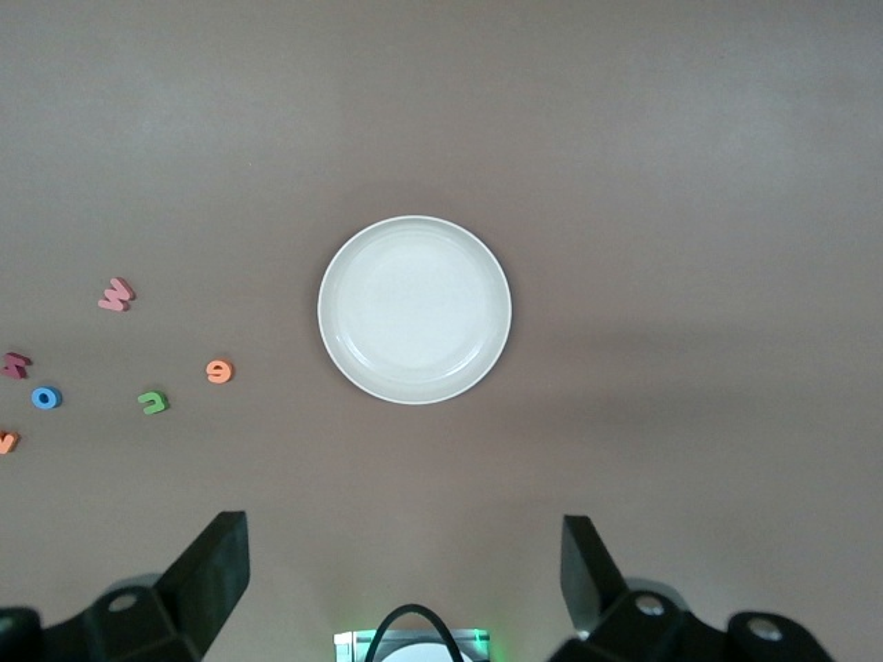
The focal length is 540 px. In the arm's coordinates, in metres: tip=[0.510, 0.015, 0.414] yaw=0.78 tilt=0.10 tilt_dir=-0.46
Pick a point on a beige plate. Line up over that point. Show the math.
Beige plate: pixel (415, 311)
Going straight down, the gripper lands at: (417, 306)
Error right in the picture ≈ -0.001 m
Error up in the picture ≈ -0.006 m
Picture right, in the arm's axes = (cos(yaw), sin(yaw)) = (cos(0.78), sin(0.78)) = (0.711, 0.703)
Picture up, in the arm's axes = (-sin(yaw), cos(yaw)) = (-0.703, 0.711)
Move = error right × picture right + error up × picture up = -0.001 × (0.711, 0.703) + (-0.006) × (-0.703, 0.711) = (0.004, -0.005) m
New position = tip + move = (0.510, 0.015) + (0.004, -0.005) = (0.514, 0.010) m
Distance to move = √(0.004² + (-0.005)²) = 0.006 m
Lined up already (within 0.02 m)? 0.006 < 0.02, so yes
